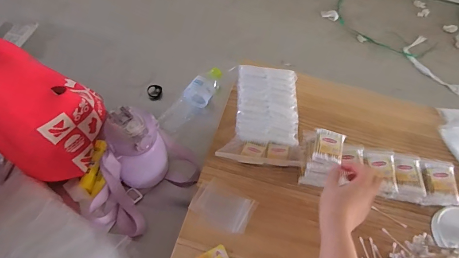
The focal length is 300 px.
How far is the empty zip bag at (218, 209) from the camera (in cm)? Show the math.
Endpoints: (195, 193), (248, 221)
Real size ≈ 11.2 cm
Apparent size = √((248 - 195)² + (221 - 193)²) = 60 px
Distance from the camera = focal length · real size / apparent size = 300 · 11.2 / 60 = 56.0 cm
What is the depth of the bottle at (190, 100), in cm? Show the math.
Endpoints: (220, 69), (165, 130)
Real size ≈ 19.9 cm
Apparent size = √((220 - 165)² + (130 - 69)²) = 82 px
Distance from the camera = focal length · real size / apparent size = 300 · 19.9 / 82 = 72.8 cm
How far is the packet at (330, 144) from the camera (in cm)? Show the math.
Endpoints: (331, 130), (324, 163)
Real size ≈ 6.6 cm
Apparent size = √((331 - 324)² + (163 - 130)²) = 34 px
Distance from the camera = focal length · real size / apparent size = 300 · 6.6 / 34 = 58.2 cm
